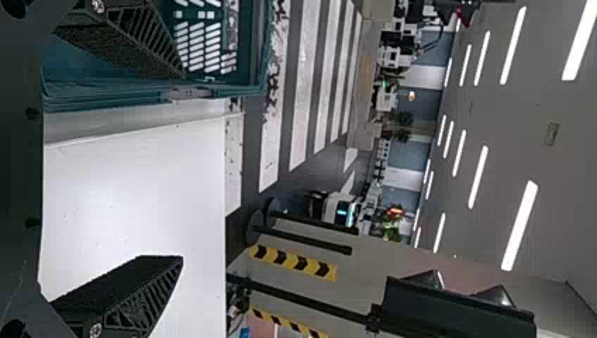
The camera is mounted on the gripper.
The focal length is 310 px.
I'm wondering how far the crate seen at (258, 48) is from the surface at (358, 265). [meters] Round it.

2.5 metres

Tell me the distance from the viewpoint to the crate seen at (258, 48). [meters] Round it.

0.4 metres

How much is the distance from the surface at (394, 169) to the surface at (321, 106), in meters? Round it.

11.6 metres

The surface at (555, 38) or the surface at (490, 309): which one is nearer the camera?

the surface at (490, 309)

Find the distance between the surface at (321, 106) and the camera. [meters] Round it.

4.2 metres

